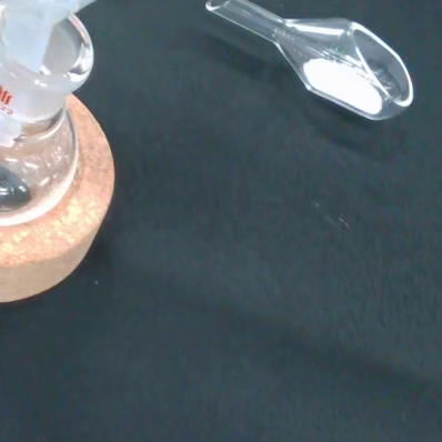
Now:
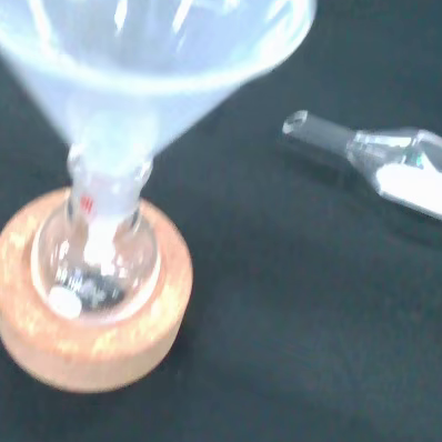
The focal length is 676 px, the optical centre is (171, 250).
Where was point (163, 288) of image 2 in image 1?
[81, 184]
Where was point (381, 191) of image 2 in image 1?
[309, 86]
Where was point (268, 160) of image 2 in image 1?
[189, 44]
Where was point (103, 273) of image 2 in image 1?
[10, 166]
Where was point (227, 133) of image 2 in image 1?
[143, 10]
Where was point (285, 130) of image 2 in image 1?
[209, 7]
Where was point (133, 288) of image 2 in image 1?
[46, 184]
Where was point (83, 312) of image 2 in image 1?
out of view
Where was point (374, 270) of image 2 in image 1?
[302, 172]
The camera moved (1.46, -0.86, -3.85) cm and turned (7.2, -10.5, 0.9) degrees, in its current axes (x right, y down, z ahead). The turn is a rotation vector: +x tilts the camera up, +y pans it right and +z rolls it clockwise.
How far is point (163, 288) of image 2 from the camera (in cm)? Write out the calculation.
Same point in image 1: (81, 184)
Lens distortion: small
With the camera's turn undone = (81, 184) rotated by (-7.2, 10.5, -0.9) degrees = (205, 270)
Disparity in x = 205 − 163 = 42 px
Pixels from centre = 205 − 171 = 34 px
Depth = (focal length × move right − pixels from centre × move ahead) / disparity = (676 × 1.46 − 34 × (-3.85)) / 42 = (986.96 − (-130.9)) / 42 = 1117.86 / 42 = 26.6 cm
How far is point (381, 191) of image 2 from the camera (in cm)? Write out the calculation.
Same point in image 1: (309, 86)
Lens distortion: small
With the camera's turn undone = (309, 86) rotated by (-7.2, 10.5, -0.9) degrees = (438, 164)
Disparity in x = 438 − 381 = 57 px
Pixels from centre = 438 − 171 = 267 px
Depth = (focal length × move right − pixels from centre × move ahead) / disparity = (676 × 1.46 − 267 × (-3.85)) / 57 = (986.96 − (-1027.95)) / 57 = 2014.91 / 57 = 35.3 cm
